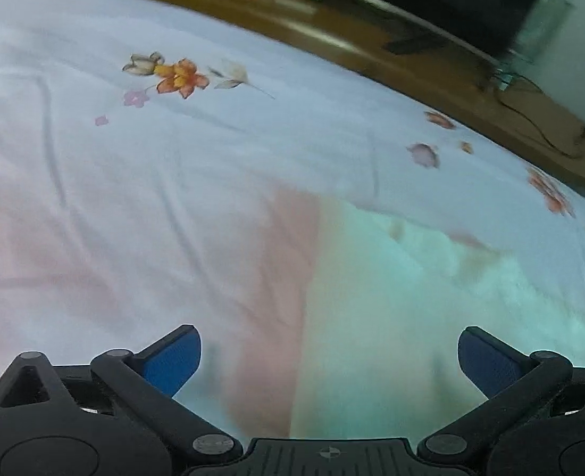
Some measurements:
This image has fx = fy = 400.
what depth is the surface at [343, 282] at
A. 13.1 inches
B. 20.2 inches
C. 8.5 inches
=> C
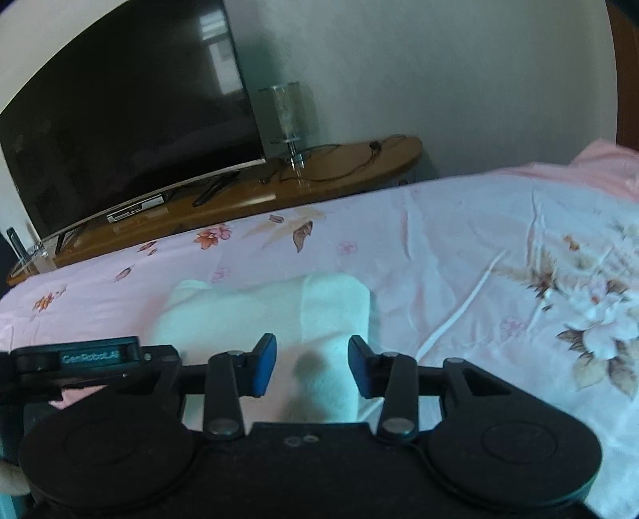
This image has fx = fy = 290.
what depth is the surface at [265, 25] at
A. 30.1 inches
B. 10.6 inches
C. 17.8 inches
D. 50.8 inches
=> A
